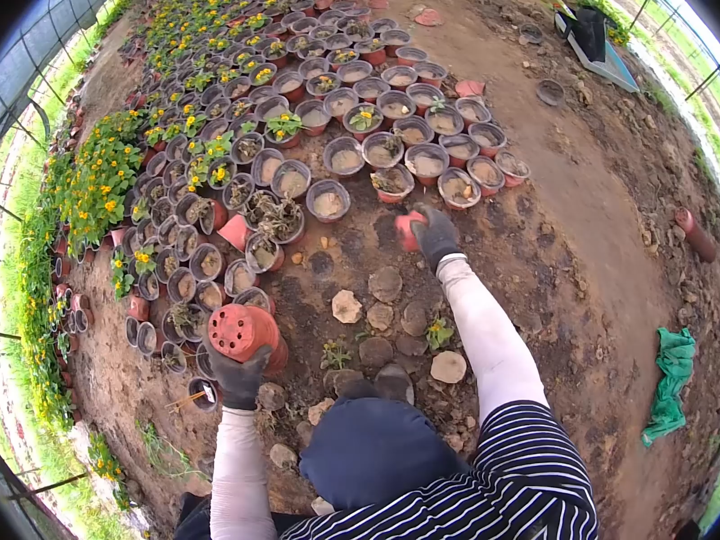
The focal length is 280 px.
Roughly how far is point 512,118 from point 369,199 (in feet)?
1.75

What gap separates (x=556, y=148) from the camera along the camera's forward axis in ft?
2.10

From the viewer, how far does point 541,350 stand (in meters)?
0.57

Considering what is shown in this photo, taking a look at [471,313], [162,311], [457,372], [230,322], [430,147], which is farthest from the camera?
[162,311]

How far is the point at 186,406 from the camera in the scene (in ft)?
2.25

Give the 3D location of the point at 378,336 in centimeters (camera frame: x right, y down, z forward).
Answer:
(4.0, 15.0, 61.2)

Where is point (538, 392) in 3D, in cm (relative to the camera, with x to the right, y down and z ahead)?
(22.0, 14.9, 26.6)

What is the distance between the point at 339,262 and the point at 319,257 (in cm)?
5.5

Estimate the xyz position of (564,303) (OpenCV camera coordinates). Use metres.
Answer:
(0.540, 0.086, 0.585)

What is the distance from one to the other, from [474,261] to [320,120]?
0.55 meters

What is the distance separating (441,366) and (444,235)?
0.29 m

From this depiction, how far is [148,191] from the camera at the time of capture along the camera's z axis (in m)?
0.69

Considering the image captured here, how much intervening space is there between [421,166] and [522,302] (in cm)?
40.4

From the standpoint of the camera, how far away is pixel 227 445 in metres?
0.31

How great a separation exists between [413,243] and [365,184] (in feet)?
0.81

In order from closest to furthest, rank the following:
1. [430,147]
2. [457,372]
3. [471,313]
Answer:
1. [471,313]
2. [457,372]
3. [430,147]

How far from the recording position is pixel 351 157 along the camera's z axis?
666 mm

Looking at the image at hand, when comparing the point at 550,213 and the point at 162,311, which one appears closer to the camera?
the point at 550,213

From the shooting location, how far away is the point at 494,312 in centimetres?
37.3

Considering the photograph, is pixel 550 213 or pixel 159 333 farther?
pixel 159 333

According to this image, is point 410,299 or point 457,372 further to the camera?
point 410,299

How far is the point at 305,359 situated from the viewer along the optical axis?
647 millimetres

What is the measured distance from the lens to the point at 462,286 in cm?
41.1
